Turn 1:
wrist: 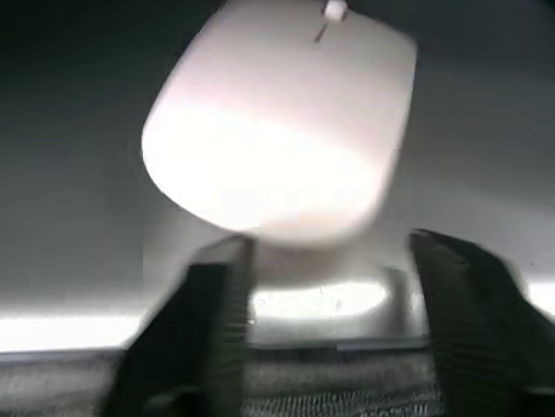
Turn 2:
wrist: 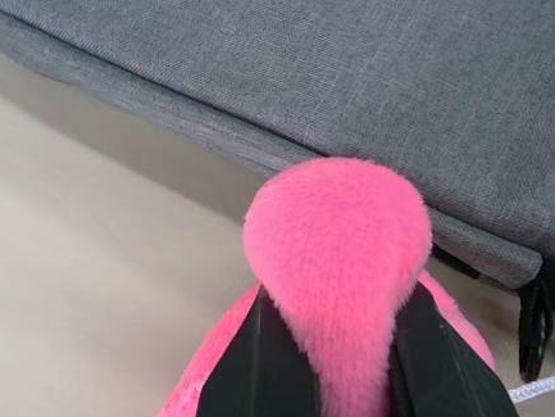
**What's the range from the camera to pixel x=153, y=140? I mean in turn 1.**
~9.8 centimetres

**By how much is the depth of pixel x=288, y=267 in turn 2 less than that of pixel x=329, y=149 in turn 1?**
2.5 centimetres

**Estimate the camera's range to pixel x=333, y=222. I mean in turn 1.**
~9.0 centimetres

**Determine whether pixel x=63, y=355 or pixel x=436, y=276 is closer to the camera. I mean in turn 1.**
Pixel x=436, y=276

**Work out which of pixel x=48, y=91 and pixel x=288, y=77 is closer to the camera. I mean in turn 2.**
Pixel x=288, y=77

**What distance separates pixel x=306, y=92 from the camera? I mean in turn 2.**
~13.6 centimetres

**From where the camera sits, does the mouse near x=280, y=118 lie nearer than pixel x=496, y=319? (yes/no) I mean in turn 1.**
No

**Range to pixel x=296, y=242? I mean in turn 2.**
~7.3 centimetres

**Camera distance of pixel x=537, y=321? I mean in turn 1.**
~6.7 centimetres

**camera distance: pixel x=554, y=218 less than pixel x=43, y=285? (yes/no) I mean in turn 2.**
Yes

